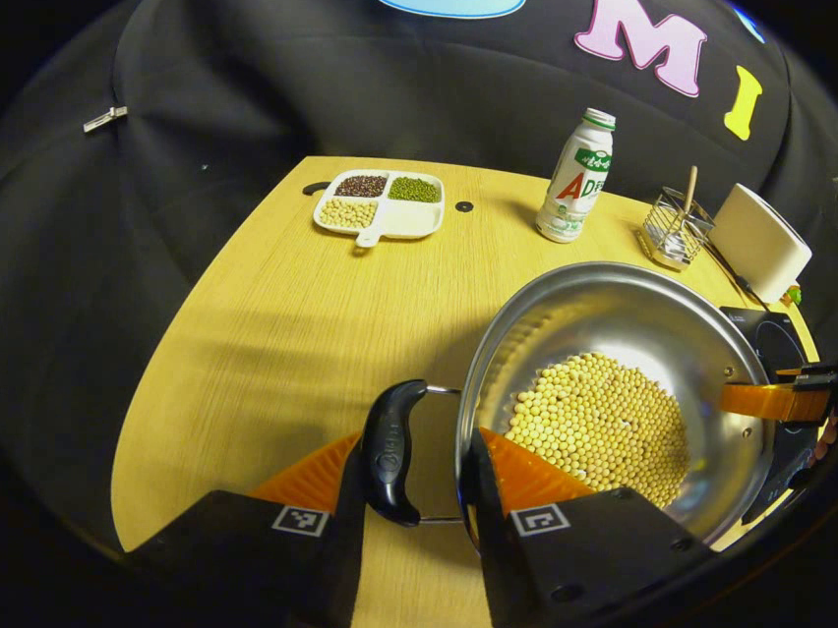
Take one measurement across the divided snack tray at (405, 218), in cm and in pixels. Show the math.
Actual span ≈ 16.3 cm
Opposite edges: (316, 205), (443, 212)
Span in pixels = √((443 - 316)² + (212 - 205)²) = 127 px
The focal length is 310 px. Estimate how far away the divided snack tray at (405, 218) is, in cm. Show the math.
Depth = focal length · actual span / span in pixels = 310 · 16.3 / 127 = 39.8 cm
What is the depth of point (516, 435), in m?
0.18
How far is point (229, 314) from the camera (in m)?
0.26
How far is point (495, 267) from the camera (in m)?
0.35
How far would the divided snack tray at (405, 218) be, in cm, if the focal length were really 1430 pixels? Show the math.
Depth = focal length · actual span / span in pixels = 1430 · 16.3 / 127 = 183.5 cm
